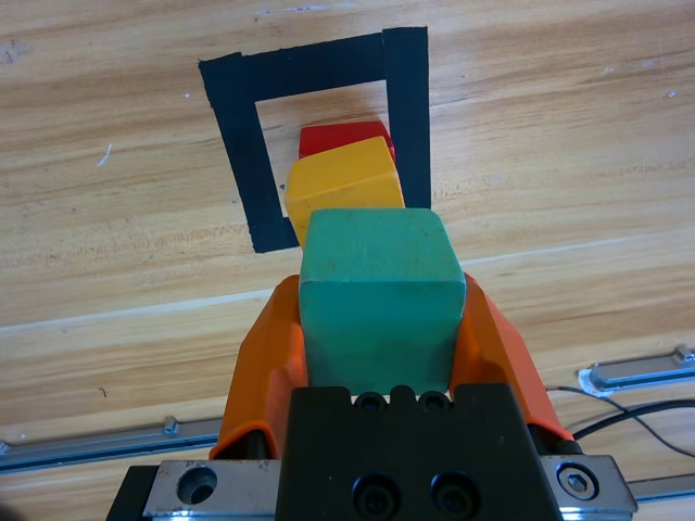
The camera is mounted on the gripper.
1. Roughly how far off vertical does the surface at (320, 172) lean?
3 deg.
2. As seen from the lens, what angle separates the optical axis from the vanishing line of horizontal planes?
56 deg.
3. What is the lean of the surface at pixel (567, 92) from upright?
90 deg.
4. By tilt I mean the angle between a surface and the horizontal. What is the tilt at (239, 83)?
0 deg.
